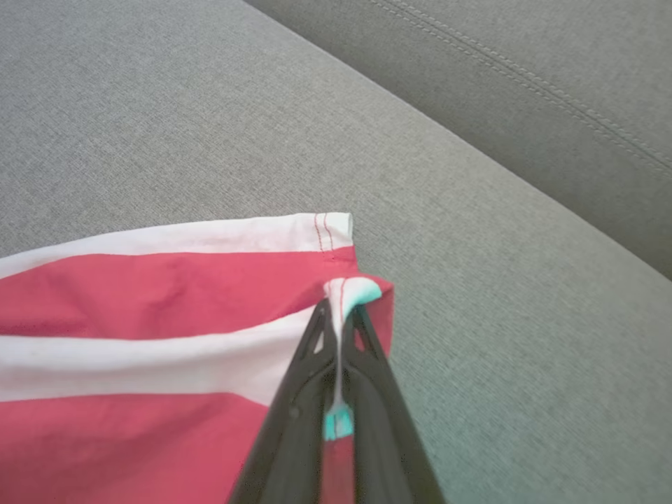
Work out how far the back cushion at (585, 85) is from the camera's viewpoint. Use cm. 27 cm from the camera.
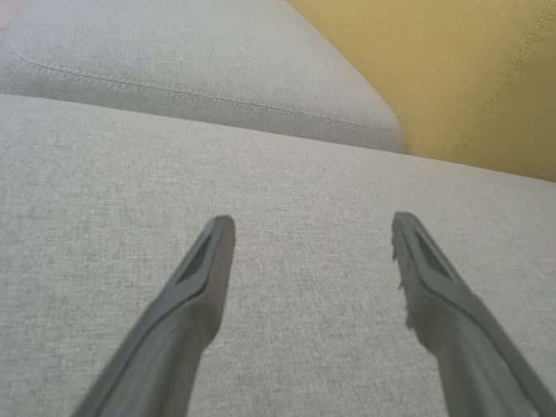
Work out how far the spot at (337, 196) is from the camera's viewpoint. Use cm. 29 cm from the camera.
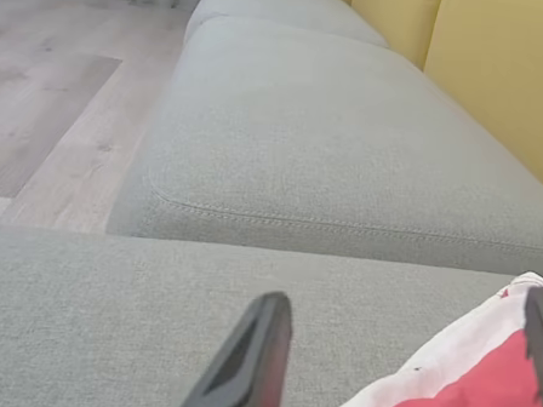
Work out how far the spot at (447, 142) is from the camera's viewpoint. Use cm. 82 cm from the camera.
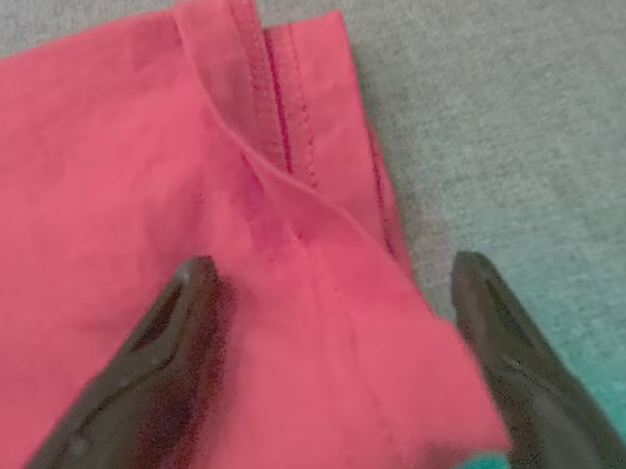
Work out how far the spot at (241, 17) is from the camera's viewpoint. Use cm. 13 cm from the camera.
